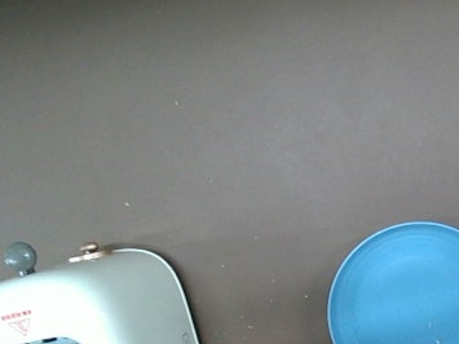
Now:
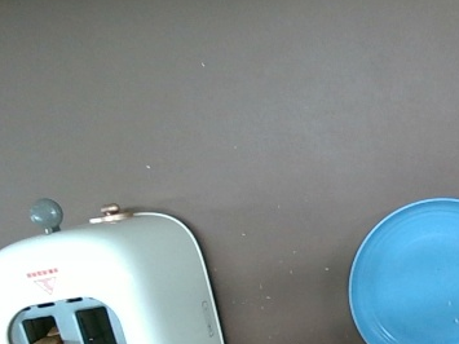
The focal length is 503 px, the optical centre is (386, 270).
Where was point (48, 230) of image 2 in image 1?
[22, 273]
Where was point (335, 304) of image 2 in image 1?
[316, 331]
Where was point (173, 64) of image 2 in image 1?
[148, 103]
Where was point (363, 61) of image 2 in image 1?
[332, 92]
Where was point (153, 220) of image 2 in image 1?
[131, 257]
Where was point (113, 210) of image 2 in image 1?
[91, 248]
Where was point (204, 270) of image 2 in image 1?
[185, 303]
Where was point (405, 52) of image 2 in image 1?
[372, 81]
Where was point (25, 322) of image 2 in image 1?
out of view
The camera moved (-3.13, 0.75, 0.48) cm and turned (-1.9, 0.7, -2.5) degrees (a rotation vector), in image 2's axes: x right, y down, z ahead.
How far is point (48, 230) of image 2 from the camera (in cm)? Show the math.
In image 1: (22, 273)
Lens distortion: too large to triangulate
Depth ≈ 39.3 cm
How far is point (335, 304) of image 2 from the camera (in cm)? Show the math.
In image 1: (316, 331)
Lens distortion: small
With the camera's turn undone = (316, 331) rotated by (1.9, -0.7, 2.5) degrees = (308, 311)
Shift in x = 308 - 335 = -27 px
Pixels from centre = 308 - 386 = -78 px
Depth = (focal length · move right - pixels from centre · move ahead) / shift = (503 · (-3.13) - (-78) · 0.48) / (-27) = (-1574.39 - (-37.44)) / (-27) = -1536.95 / (-27) = 56.9 cm
